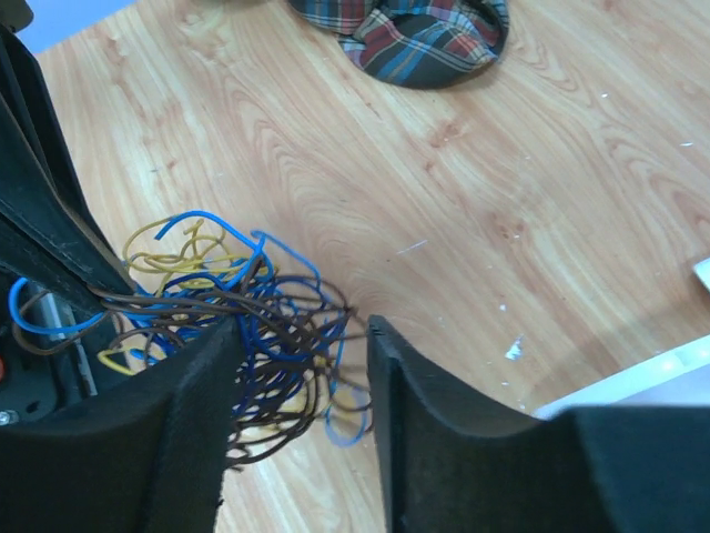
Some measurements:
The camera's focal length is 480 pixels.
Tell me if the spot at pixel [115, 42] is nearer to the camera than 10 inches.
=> no
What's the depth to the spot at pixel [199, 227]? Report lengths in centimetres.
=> Looks like 35.7 centimetres.
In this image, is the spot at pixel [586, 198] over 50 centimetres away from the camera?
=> no
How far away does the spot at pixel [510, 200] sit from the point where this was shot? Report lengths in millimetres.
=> About 338 millimetres.
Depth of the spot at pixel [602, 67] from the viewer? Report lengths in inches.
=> It's roughly 14.6 inches from the lens.
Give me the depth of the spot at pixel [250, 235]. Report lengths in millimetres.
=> It's 352 millimetres away.
